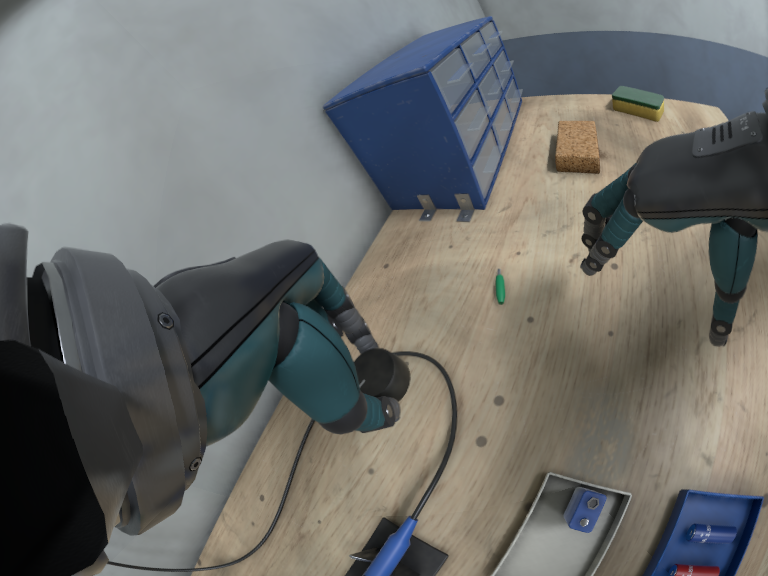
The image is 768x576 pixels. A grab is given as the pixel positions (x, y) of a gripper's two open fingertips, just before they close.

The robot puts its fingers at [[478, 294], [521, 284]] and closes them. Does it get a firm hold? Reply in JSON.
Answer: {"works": true}

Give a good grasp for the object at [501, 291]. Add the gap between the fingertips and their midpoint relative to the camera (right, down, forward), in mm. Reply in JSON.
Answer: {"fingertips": [[486, 289], [515, 286]], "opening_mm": 31, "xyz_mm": [120, 0, 282]}

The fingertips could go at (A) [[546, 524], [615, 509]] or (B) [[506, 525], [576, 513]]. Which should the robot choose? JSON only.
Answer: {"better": "A", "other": "finger_hits_object"}

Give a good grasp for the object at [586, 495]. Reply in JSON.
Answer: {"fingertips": [[557, 500], [606, 513]]}

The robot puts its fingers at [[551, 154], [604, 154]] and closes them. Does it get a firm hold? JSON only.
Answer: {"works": true}

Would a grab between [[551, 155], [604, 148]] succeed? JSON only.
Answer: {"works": true}

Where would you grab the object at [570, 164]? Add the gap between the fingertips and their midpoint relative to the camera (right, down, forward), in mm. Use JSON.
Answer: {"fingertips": [[552, 149], [604, 151]], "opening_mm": 81, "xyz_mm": [283, -201, 324]}

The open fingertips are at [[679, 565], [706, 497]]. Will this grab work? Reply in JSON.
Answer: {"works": false, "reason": "blocked"}

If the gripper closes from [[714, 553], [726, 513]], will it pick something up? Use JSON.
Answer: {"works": true}

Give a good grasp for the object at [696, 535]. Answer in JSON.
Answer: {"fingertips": [[699, 554], [716, 510]]}

